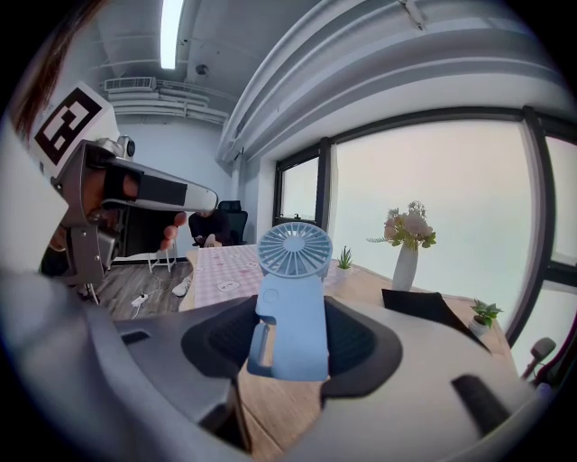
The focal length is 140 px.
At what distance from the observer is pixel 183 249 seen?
2153 millimetres

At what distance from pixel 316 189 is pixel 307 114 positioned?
72.9cm

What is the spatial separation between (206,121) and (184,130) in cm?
47.8

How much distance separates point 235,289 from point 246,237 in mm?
1895

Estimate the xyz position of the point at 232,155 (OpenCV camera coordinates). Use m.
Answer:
(-1.050, -1.321, 2.111)

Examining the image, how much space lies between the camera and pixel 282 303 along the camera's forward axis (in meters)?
0.086

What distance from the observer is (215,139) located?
219.1 centimetres

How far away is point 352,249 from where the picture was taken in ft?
3.715

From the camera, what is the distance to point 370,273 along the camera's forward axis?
60.5 centimetres

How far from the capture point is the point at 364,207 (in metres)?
1.026

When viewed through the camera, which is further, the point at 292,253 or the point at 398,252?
the point at 398,252

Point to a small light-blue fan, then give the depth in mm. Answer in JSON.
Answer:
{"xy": [291, 297], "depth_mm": 88}

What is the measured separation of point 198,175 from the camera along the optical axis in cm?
214.9

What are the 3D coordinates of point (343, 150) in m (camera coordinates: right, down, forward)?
(0.495, -0.763, 1.138)

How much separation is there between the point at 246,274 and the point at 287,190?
154.2cm

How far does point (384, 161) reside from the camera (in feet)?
2.806

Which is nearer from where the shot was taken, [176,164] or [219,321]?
[219,321]

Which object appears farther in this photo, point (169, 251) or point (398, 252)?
point (169, 251)
